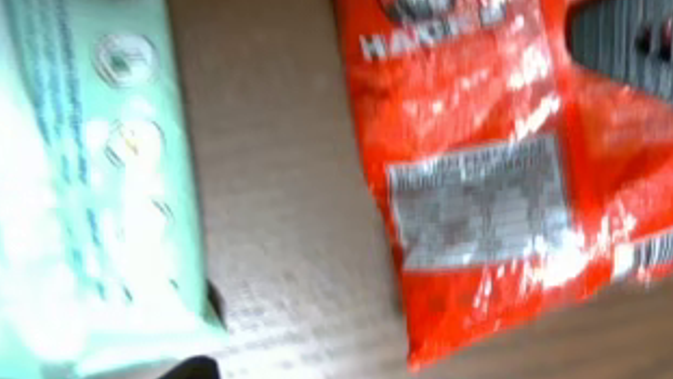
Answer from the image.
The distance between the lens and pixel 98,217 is 16.6 centimetres.
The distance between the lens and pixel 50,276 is 16.8 centimetres.
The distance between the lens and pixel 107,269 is 17.1 centimetres.
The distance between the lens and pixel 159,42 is 15.7 centimetres.
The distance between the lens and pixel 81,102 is 15.6 centimetres.
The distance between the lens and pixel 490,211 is 18.0 centimetres.
